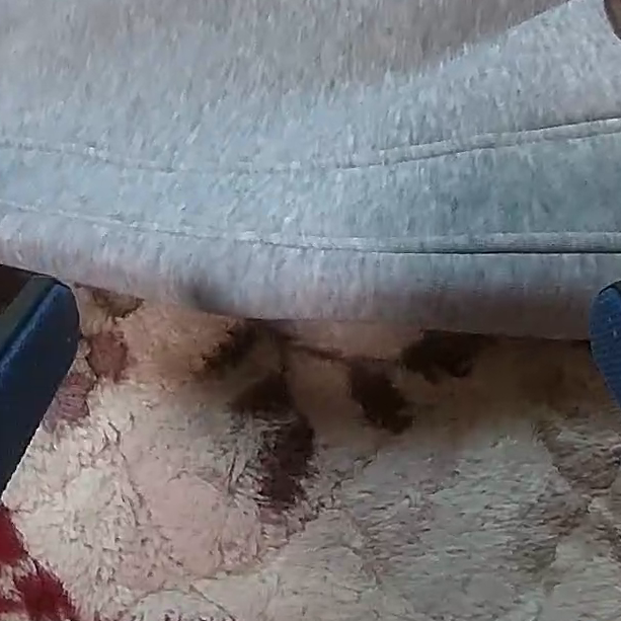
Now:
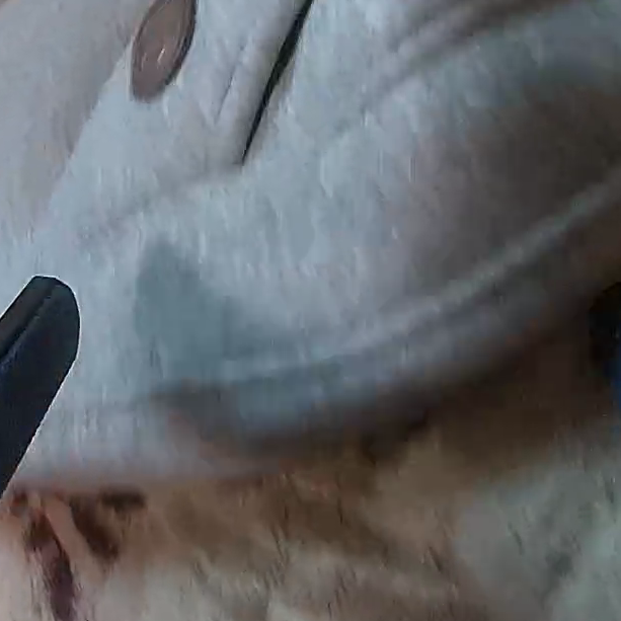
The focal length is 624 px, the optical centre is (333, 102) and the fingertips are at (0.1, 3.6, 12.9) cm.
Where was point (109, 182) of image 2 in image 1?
[585, 87]
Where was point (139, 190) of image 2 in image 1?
out of view
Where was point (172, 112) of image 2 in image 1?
out of view
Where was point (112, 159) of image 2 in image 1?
[597, 71]
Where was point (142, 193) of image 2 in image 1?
out of view
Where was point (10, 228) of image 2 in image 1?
[293, 79]
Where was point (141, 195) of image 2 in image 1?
out of view
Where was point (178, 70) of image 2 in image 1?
out of view
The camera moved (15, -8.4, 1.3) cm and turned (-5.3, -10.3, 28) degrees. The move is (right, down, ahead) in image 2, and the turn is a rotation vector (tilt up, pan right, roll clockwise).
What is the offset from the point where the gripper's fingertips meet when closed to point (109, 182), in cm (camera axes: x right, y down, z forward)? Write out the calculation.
Same point in image 1: (585, 87)
Lens distortion: large, but it mostly cancels out here
With the camera's turn undone = (585, 87) rotated by (5.3, 10.3, -28) degrees = (671, -132)
Disparity in x = 671 - 109 = 562 px
Pixels from centre = 671 - 333 = 338 px
Depth = (focal length × move right - pixels from centre × move ahead) / disparity = (624 × 15 - 338 × 1.3) / 562 = (9360 - 439.4) / 562 = 8920.6 / 562 = 15.9 cm
Right of the camera ≈ -6.0 cm
Down from the camera ≈ 2.2 cm
Offset = (right, down, depth) - fingertips = (-6.0, 2.2, 15.9) - (0.1, 3.6, 12.9) = (-6.1, -1.4, 3.0) cm
Is that point where the fingertips would close? no
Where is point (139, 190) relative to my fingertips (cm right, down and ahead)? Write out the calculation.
Same point in image 1: out of view, so can't triangulate
Depth ≈ 14.1 cm
Right of the camera ≈ -4.6 cm
Down from the camera ≈ 2.1 cm
Offset = (right, down, depth) - fingertips = (-4.6, 2.1, 14.1) - (0.1, 3.6, 12.9) = (-4.7, -1.5, 1.2) cm
Is that point where the fingertips would close? no
